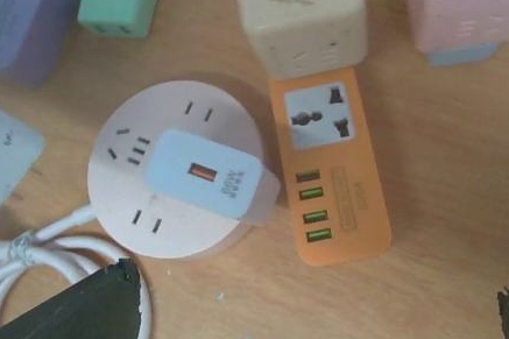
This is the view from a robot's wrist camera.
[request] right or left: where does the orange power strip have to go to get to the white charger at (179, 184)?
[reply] left
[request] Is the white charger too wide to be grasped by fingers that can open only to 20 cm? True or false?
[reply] False.
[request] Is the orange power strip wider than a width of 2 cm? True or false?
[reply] True.
